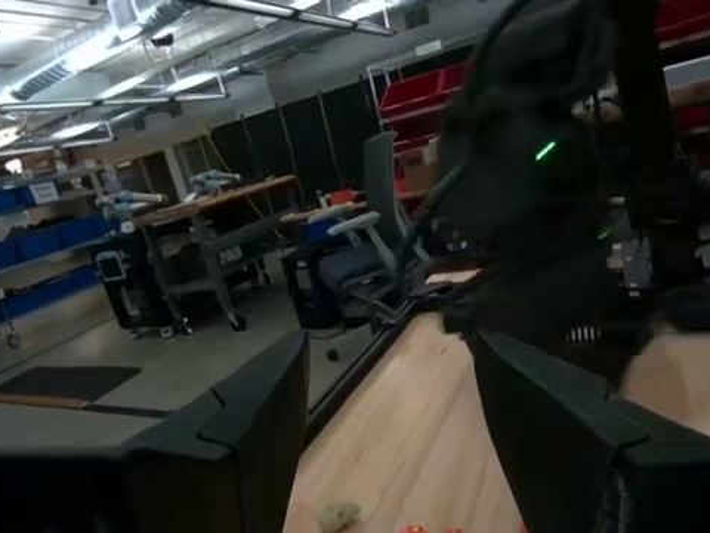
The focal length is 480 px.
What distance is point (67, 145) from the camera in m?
5.463

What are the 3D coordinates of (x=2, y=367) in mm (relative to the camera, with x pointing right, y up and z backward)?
(-2988, -858, -4045)

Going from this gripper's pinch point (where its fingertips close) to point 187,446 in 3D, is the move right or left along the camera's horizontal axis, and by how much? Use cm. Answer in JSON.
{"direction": "left", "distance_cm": 3.2}

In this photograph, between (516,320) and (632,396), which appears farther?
(632,396)

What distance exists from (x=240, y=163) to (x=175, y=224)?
4.440 feet

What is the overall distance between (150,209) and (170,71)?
8.010 feet

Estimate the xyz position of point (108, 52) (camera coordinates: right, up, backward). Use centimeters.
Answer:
(-253.2, 219.7, -493.1)

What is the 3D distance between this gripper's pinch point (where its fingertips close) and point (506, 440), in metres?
0.029

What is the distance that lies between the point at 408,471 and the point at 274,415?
38.2 cm

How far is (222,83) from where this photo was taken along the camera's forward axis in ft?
18.002

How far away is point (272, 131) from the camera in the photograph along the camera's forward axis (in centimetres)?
469.3

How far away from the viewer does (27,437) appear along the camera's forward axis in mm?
2693

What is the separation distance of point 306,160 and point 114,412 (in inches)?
108.45

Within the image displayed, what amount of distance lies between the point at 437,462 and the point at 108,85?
619.7cm

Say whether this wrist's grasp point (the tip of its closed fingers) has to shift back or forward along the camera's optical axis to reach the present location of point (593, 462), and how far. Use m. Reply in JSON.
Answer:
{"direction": "back", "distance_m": 0.045}

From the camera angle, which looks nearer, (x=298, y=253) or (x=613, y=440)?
(x=613, y=440)

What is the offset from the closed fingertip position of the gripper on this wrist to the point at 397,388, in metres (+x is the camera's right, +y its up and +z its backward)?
(0.038, -0.124, -0.454)

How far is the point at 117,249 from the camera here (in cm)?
371.8

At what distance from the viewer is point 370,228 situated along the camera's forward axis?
90.42 inches

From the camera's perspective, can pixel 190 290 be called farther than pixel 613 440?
Yes

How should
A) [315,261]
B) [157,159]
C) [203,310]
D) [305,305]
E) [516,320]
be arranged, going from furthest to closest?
[157,159], [203,310], [305,305], [315,261], [516,320]

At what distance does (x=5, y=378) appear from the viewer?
3856mm

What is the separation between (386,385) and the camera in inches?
22.73

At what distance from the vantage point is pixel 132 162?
540.9 centimetres

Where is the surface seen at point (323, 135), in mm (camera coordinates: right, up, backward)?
(-295, 1215, -4462)

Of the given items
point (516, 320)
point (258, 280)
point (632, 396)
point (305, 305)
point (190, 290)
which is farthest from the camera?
point (258, 280)

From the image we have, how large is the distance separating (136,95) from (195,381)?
157.72 inches
